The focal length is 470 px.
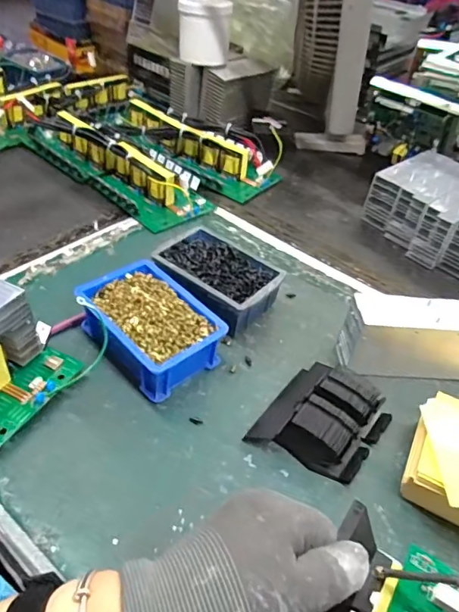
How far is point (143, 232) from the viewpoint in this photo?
2.275 feet

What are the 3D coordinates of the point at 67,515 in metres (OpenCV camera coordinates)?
(-0.132, 0.170, 0.386)

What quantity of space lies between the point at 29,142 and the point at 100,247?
34.2 cm

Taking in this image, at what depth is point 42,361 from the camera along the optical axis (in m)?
0.484

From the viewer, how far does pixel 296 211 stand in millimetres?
787

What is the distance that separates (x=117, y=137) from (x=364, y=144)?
0.488m

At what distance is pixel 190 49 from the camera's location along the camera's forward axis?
0.900m

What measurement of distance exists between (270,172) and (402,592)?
2.193ft

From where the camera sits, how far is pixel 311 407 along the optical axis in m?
0.452

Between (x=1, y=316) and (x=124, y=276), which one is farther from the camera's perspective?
(x=124, y=276)

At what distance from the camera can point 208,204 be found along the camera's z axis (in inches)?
30.05

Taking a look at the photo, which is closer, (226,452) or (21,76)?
(226,452)

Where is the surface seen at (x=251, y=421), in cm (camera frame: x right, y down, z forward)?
(2.2, 11.5, 47.2)

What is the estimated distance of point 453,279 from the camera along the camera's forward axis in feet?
2.269

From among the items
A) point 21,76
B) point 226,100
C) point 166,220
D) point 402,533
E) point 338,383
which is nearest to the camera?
point 402,533

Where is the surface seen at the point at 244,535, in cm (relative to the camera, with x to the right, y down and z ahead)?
(0.8, 12.1, 25.2)

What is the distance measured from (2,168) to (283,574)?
30.07 inches

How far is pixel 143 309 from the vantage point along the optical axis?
507mm

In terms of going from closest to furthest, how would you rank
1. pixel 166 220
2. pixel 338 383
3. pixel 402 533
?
pixel 402 533, pixel 338 383, pixel 166 220

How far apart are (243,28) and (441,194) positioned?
29.74 inches

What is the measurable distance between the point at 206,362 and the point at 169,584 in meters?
0.279

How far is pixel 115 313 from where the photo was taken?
0.499 metres

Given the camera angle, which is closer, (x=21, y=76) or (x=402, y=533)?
(x=402, y=533)
